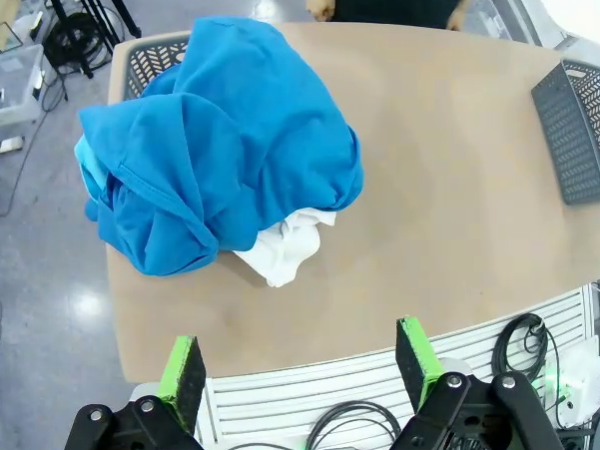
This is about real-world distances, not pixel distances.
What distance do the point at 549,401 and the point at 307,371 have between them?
642 millimetres

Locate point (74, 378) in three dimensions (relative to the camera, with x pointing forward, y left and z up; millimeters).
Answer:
(1207, 947, -641)

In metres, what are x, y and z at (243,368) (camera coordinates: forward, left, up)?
(0.501, 0.085, -0.212)

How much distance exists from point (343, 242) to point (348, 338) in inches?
5.82

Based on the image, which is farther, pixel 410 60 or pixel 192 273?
pixel 410 60

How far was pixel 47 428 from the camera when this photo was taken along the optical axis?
1136 mm

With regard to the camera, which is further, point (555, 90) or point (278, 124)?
point (555, 90)

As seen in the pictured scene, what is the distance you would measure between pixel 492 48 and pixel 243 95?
0.66m

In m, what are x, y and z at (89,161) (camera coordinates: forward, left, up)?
(0.352, 0.236, 0.071)

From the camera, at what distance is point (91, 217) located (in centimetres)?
39.3

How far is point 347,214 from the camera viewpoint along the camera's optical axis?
0.56 metres

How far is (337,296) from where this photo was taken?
53.7 cm

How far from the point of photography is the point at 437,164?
0.60m

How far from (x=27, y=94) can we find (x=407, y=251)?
1.74m

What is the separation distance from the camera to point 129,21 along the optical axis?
1333 mm

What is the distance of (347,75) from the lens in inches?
23.87

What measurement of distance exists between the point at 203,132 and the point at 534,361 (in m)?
0.88

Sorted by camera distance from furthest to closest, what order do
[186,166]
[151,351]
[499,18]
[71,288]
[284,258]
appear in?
[499,18] → [71,288] → [151,351] → [284,258] → [186,166]

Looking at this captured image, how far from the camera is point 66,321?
4.091ft

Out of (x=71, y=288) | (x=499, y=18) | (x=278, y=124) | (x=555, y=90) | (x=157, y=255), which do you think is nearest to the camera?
(x=157, y=255)

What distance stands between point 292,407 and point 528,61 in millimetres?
938

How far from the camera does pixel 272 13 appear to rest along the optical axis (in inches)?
64.62

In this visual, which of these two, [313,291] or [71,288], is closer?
[313,291]
